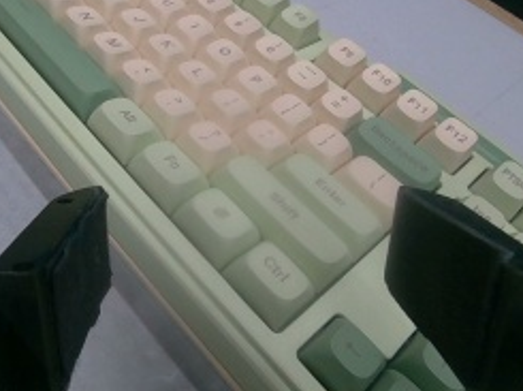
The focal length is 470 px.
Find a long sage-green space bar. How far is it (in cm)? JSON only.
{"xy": [45, 43], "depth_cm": 16.9}
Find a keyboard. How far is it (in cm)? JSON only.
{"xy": [178, 82], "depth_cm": 17.5}
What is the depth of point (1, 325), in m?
0.07
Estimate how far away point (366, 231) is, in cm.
14.7
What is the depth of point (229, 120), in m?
0.17
